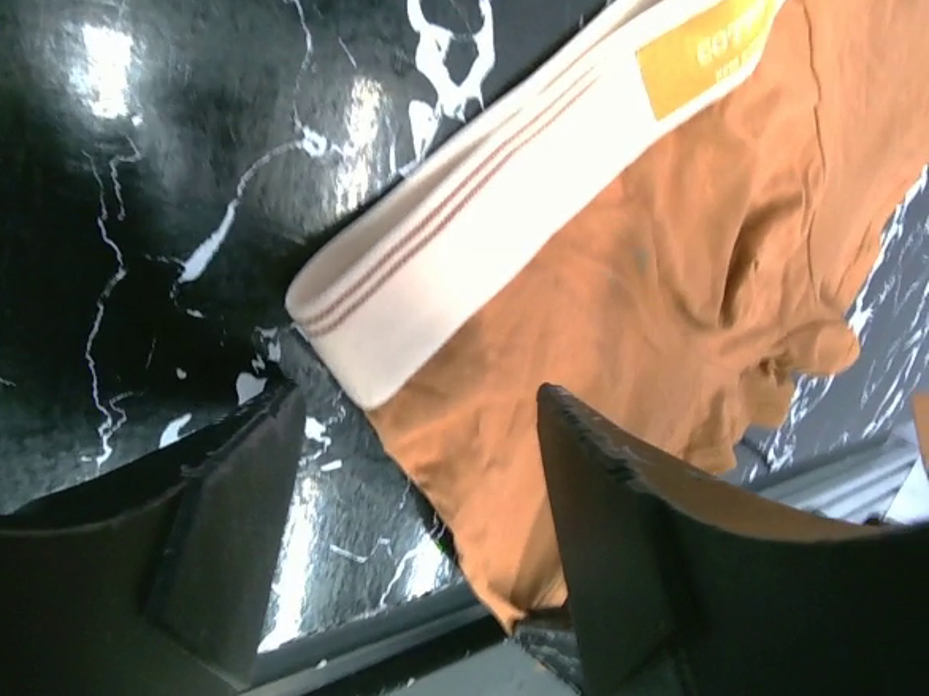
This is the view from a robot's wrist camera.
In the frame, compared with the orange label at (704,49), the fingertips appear lower.
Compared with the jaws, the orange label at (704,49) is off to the right.
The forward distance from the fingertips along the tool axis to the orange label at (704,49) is 0.081 metres.
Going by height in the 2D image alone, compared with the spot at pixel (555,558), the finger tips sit higher.
